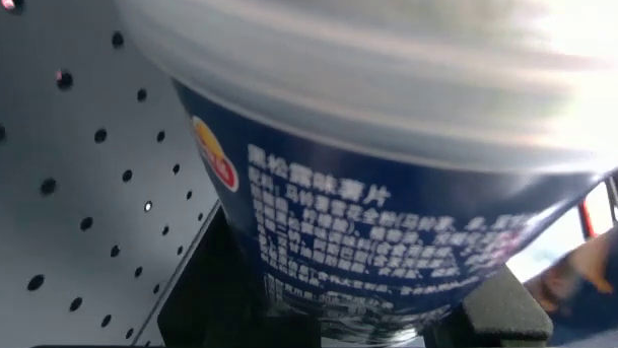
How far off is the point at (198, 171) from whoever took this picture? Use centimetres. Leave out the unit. 20.9
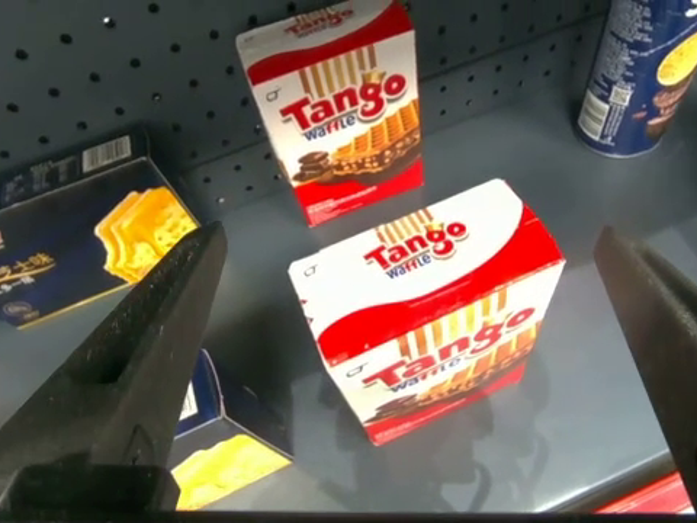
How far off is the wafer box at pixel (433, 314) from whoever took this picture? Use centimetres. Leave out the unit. 17.2
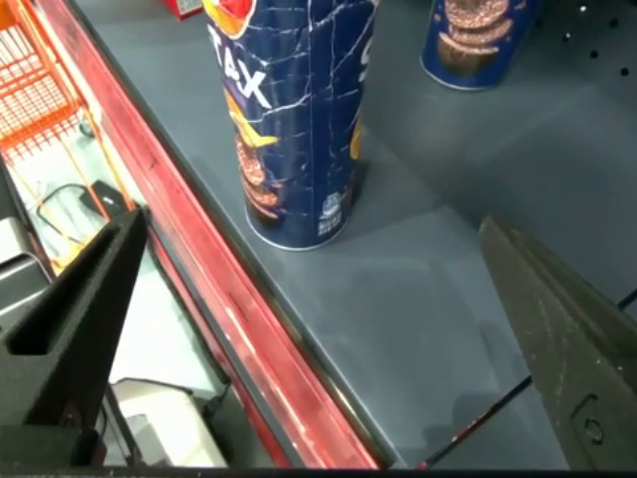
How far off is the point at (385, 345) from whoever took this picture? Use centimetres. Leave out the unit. 24.1
